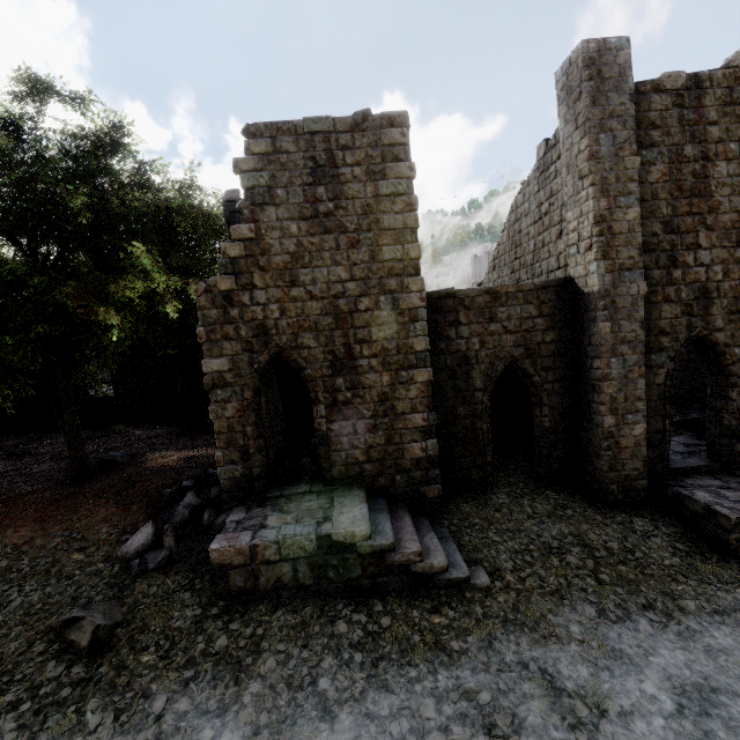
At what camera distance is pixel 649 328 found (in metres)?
10.7

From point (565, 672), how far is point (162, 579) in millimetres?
8512

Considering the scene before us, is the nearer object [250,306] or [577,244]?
[250,306]

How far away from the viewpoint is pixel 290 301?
9.79 m

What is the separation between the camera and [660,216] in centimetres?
1043

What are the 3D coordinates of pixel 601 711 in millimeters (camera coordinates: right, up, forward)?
(3759, -5541, 6000)

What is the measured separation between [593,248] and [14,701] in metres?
15.5

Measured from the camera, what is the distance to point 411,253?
9820mm

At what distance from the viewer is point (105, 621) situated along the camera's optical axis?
23.9 ft

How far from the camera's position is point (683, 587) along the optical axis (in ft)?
26.8

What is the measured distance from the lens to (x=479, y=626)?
24.3 ft

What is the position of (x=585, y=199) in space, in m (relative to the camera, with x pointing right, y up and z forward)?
(5.96, 4.71, 10.23)

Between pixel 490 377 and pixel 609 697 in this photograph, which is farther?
pixel 490 377

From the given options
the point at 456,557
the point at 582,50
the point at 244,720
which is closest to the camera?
the point at 244,720

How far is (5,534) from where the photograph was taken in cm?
972

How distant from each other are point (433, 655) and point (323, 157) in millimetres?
11324

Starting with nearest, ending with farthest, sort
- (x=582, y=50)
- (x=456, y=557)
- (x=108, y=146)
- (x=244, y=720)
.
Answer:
(x=244, y=720) → (x=456, y=557) → (x=582, y=50) → (x=108, y=146)

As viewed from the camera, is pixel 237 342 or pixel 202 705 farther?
pixel 237 342

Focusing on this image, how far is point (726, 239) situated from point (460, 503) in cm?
1073

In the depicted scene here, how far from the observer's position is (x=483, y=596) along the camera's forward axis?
806cm

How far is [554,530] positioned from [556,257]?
28.3 ft

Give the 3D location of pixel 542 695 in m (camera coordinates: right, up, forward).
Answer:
(2.91, -5.47, 6.22)

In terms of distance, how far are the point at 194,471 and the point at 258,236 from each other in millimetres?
7517
